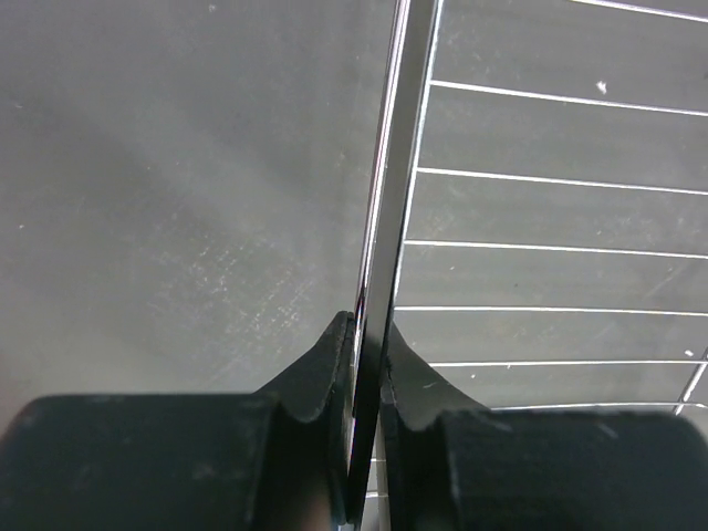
please estimate depth for the spot at (178,215)
In cm, please. Number only.
17
please estimate depth for the spot at (641,184)
In cm, please. Number only.
21
please estimate depth for the spot at (93,261)
In cm, please. Number only.
18
please estimate depth for the spot at (160,273)
In cm, please. Number only.
18
please estimate depth for the spot at (82,144)
In cm, please. Number only.
16
please estimate depth for the spot at (128,183)
In cm, please. Number only.
16
From this vantage point, how far off is the spot at (590,142) in cm? Number only.
19
How far apart are the spot at (82,144) and the spot at (128,183) in real space, point to point in cm? Number only.
2
